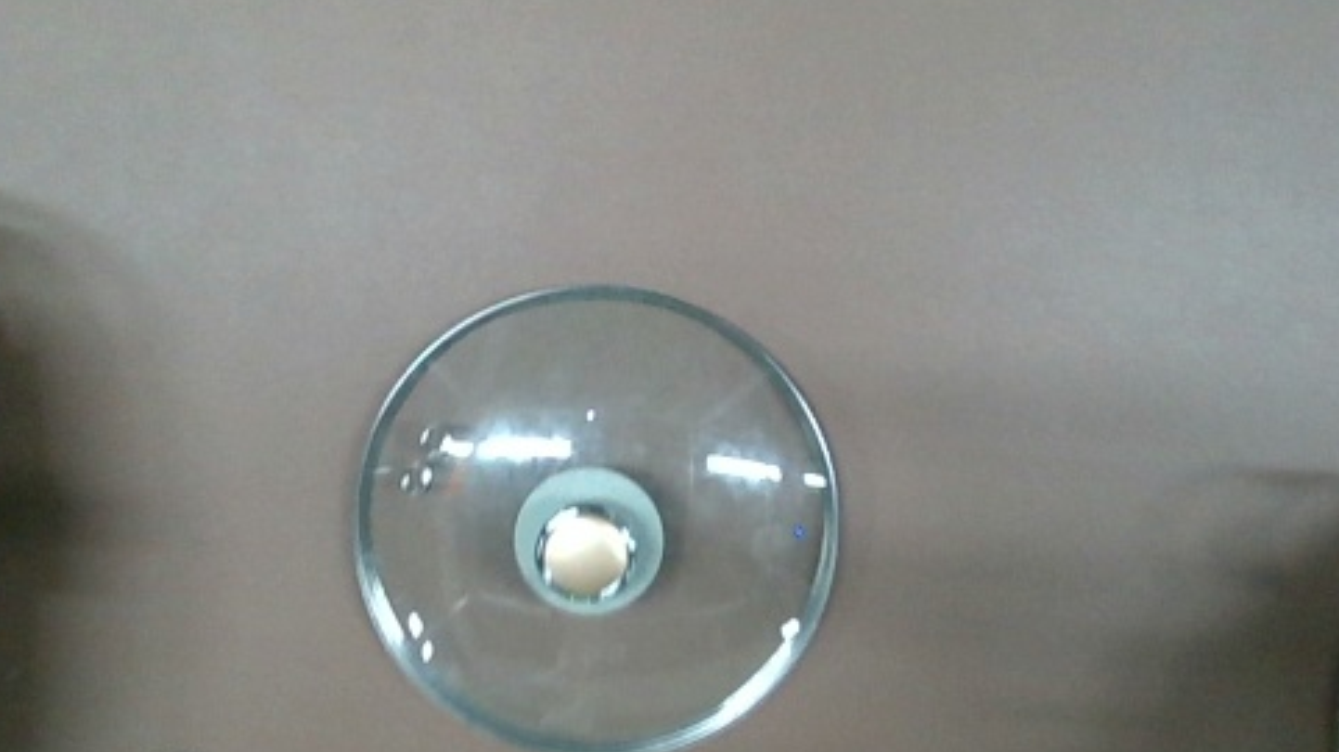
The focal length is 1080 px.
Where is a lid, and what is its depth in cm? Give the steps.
Position in the image: (599, 505)
Opposite edges: (357, 522), (836, 522)
Apparent size = 836 − 357 = 479 px
Actual size ≈ 24.0 cm
Depth = focal length × actual size / apparent size = 1080 × 24.0 / 479 = 54.1 cm
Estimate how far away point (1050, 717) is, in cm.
54.8
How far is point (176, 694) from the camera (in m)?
0.56
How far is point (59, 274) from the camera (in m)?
0.54
